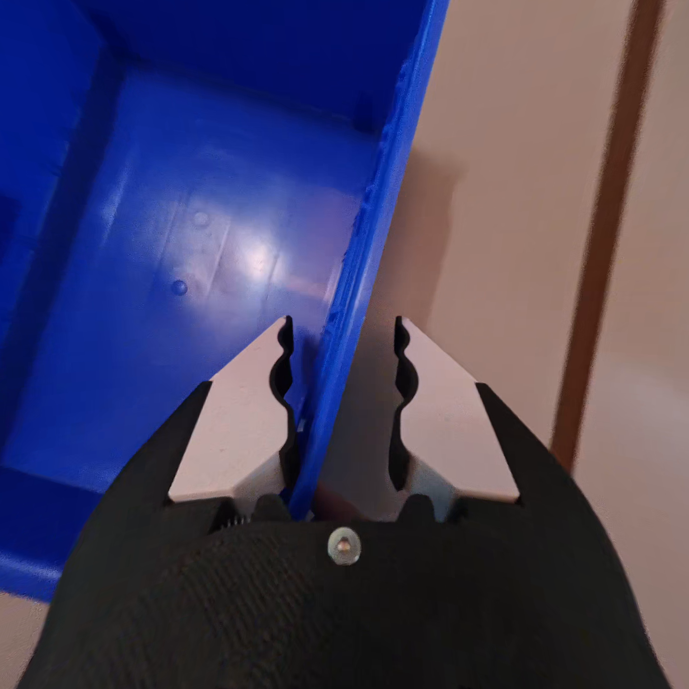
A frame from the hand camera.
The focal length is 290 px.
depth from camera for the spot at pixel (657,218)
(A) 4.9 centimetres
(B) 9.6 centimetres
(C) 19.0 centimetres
C

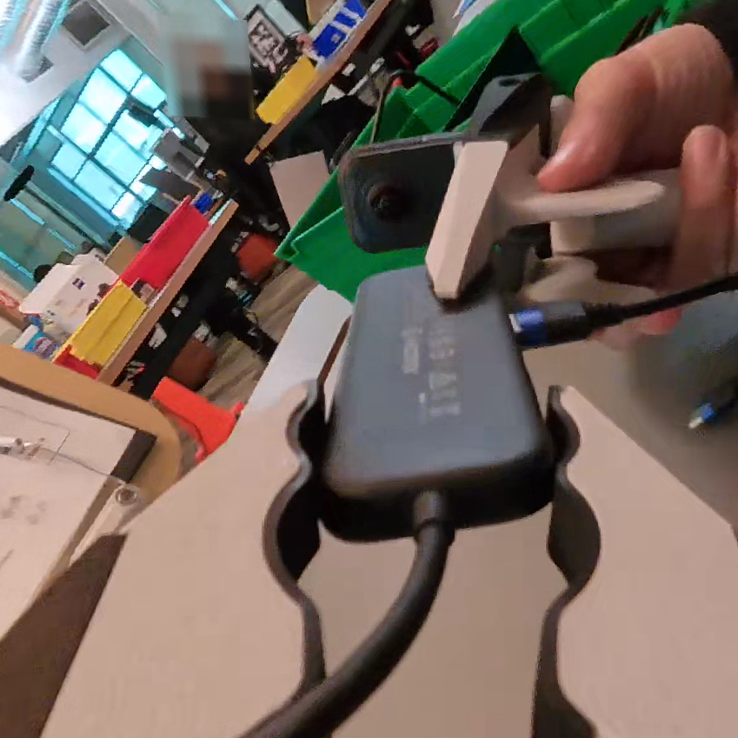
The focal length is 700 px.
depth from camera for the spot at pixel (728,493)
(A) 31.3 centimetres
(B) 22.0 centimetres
B

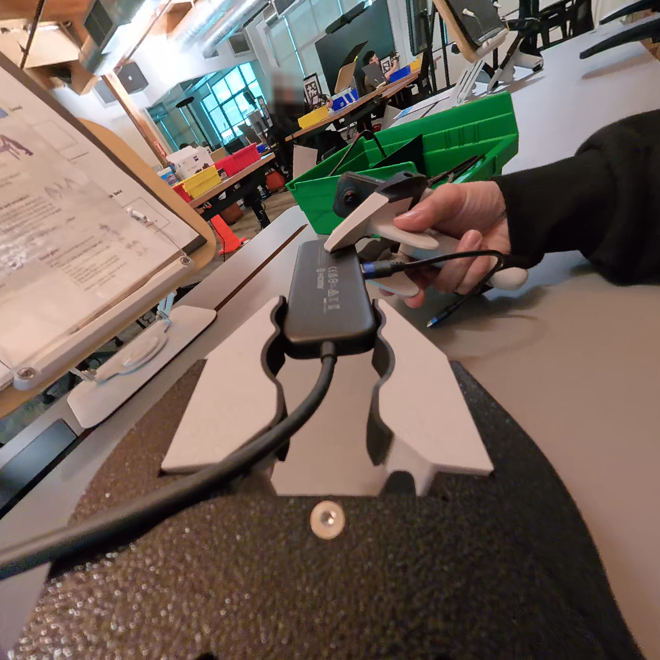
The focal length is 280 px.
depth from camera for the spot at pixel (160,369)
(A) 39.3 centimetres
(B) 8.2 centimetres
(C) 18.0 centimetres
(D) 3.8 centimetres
A

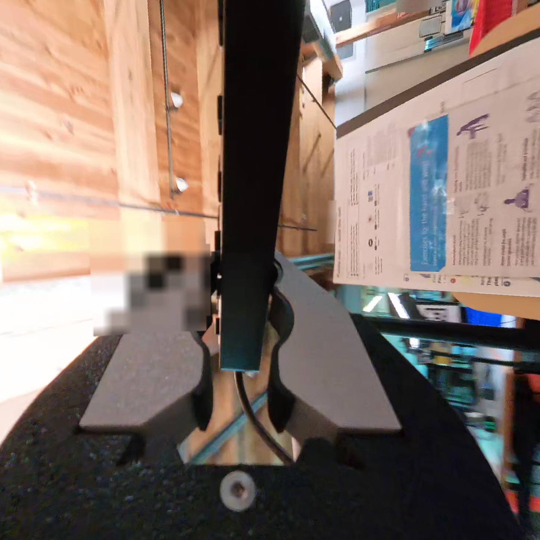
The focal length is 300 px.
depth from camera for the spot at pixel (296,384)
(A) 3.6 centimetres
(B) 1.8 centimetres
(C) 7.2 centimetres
C

